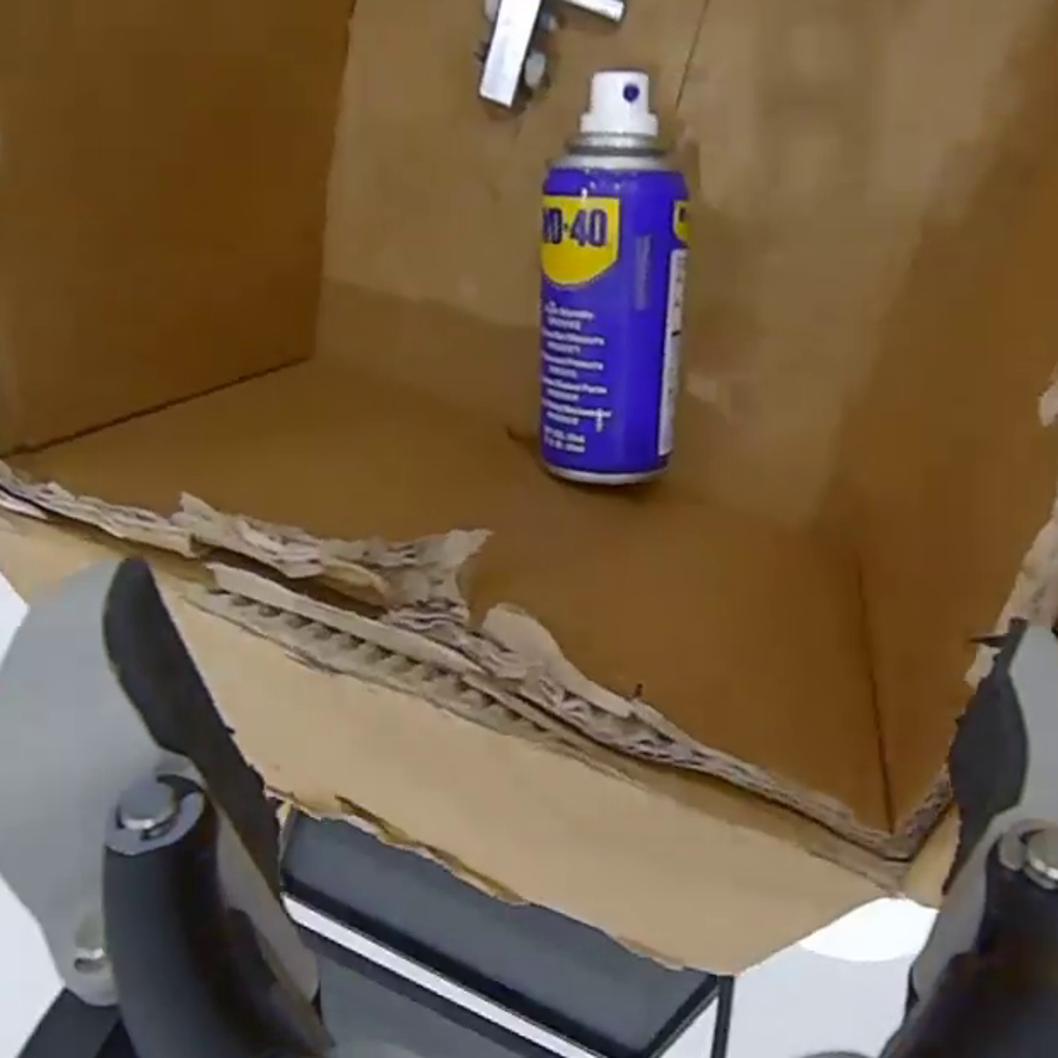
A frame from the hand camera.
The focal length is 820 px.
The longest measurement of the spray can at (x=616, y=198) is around 11.7 centimetres.
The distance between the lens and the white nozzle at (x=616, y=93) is 22.6 centimetres.
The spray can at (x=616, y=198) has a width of 4.2 centimetres.
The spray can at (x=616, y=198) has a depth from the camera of 22.6 centimetres.
